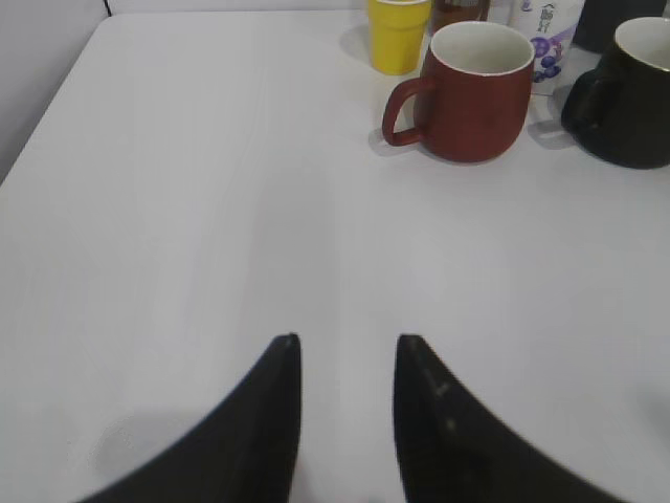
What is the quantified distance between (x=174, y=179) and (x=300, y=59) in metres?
0.205

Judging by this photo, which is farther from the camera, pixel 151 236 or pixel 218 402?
pixel 151 236

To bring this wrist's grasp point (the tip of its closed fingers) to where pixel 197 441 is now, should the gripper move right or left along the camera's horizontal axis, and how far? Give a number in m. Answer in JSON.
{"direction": "left", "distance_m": 0.023}

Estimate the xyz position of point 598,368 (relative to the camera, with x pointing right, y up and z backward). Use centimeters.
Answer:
(15.3, -7.8, -30.3)

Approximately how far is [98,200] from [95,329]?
0.118 metres

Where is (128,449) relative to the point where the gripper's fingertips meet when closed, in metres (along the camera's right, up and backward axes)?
(-0.112, -0.078, -0.155)

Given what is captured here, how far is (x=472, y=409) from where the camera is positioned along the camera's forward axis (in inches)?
3.37

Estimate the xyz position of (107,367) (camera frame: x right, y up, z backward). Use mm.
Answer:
(-134, -78, -306)

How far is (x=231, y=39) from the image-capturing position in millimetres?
562

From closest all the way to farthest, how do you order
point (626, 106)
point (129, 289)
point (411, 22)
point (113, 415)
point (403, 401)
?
point (403, 401) < point (113, 415) < point (129, 289) < point (626, 106) < point (411, 22)

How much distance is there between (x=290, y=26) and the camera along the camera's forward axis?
57.9cm

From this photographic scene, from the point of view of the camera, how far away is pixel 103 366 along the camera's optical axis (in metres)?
0.306

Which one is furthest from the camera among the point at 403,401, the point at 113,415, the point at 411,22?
the point at 411,22

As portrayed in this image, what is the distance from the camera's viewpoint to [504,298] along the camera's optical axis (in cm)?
33.6

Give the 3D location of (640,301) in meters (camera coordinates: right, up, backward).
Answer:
(0.195, -0.043, -0.332)

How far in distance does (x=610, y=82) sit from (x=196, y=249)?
0.330 m

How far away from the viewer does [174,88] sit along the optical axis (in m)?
0.500

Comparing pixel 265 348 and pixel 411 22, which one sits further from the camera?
pixel 411 22

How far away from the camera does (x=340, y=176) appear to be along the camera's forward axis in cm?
41.4

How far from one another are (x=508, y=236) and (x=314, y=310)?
151mm

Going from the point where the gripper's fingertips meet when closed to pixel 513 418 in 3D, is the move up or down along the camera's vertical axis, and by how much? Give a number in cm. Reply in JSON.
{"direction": "down", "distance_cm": 6.5}

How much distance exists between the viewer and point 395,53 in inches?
19.44

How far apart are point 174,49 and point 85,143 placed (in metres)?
0.161

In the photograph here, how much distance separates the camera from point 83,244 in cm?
36.9

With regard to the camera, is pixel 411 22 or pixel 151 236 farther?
pixel 411 22

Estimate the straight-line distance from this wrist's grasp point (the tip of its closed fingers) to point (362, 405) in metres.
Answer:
0.181

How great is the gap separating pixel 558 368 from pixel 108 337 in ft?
0.888
